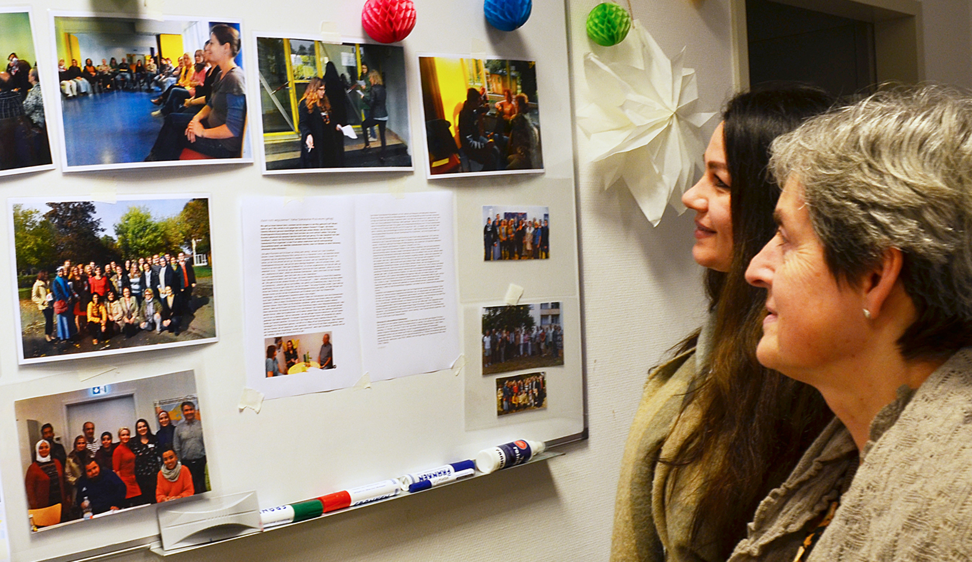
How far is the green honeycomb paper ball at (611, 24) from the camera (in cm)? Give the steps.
Opposite edges: (585, 24), (630, 24)
True size across the line of sight ≈ 8.0 cm
Apparent size = 630 - 585 = 45 px
Focal length ≈ 740 px
Depth = focal length * true size / apparent size = 740 * 8.0 / 45 = 131.6 cm
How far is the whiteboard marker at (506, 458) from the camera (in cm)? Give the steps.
Opposite edges: (476, 464), (544, 444)
True size across the line of sight ≈ 11.8 cm
Apparent size = sqrt((544 - 476)^2 + (464 - 444)^2) = 71 px
Depth = focal length * true size / apparent size = 740 * 11.8 / 71 = 123.0 cm
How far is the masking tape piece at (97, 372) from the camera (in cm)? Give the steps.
Opposite edges: (77, 376), (117, 366)
True size across the line of sight ≈ 4.9 cm
Apparent size = sqrt((117 - 77)^2 + (376 - 366)^2) = 41 px
Depth = focal length * true size / apparent size = 740 * 4.9 / 41 = 88.4 cm
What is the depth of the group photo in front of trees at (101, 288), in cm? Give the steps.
Opposite edges: (15, 276), (212, 276)
True size across the line of sight ≈ 24.2 cm
Apparent size = 212 - 15 = 197 px
Depth = focal length * true size / apparent size = 740 * 24.2 / 197 = 90.9 cm
